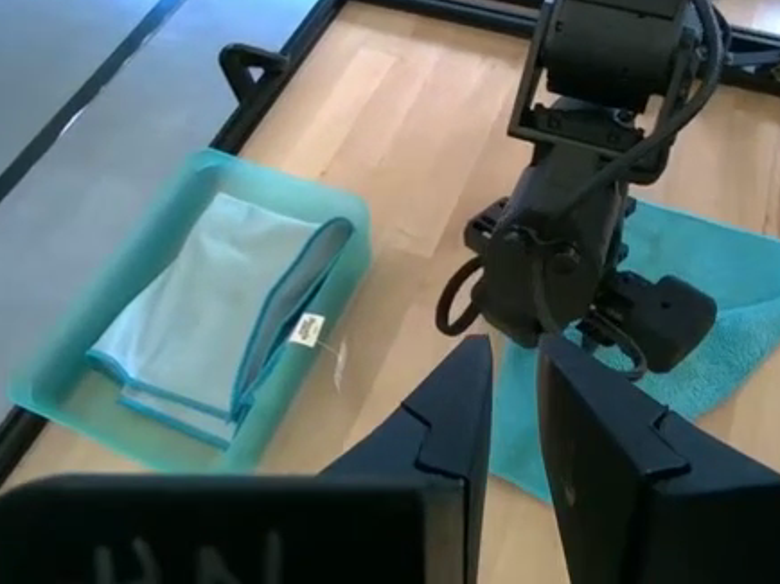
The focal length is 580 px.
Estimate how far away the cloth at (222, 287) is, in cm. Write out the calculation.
True size ≈ 20.1 cm
Edges: (148, 414), (267, 211)
Size in the image = √((267 - 148)² + (414 - 211)²) = 235 px
Distance = focal length × true size / size in the image = 580 × 20.1 / 235 = 49.6 cm
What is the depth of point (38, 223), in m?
1.61
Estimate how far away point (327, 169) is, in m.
0.60
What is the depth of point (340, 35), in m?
0.70
